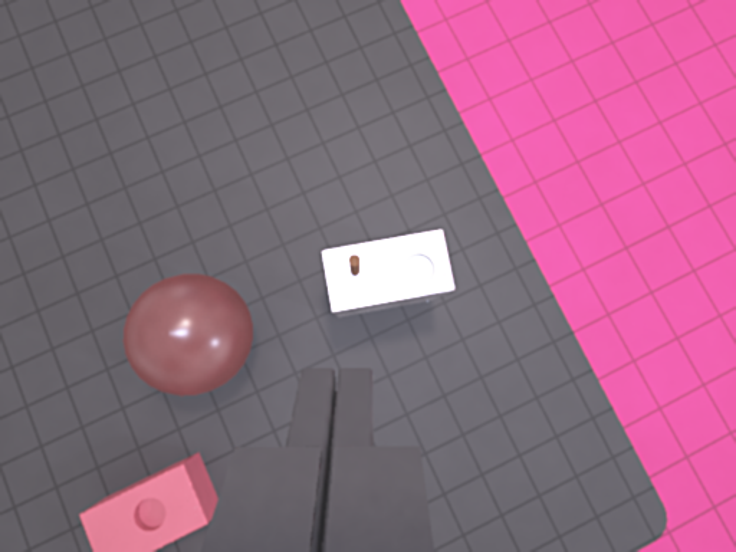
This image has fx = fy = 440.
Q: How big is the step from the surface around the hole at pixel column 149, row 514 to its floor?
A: 0.6 cm.
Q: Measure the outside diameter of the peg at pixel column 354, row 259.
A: 0.5 cm.
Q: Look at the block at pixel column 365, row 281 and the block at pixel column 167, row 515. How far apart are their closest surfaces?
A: 11.8 cm.
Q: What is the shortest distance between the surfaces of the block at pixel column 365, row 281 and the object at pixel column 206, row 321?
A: 4.7 cm.
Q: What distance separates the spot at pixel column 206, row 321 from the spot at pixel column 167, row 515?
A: 11.4 cm.
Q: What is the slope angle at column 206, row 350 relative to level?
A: 36 degrees.
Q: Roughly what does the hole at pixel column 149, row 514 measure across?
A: 1.7 cm.
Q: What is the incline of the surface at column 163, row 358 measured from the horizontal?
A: 22 degrees.
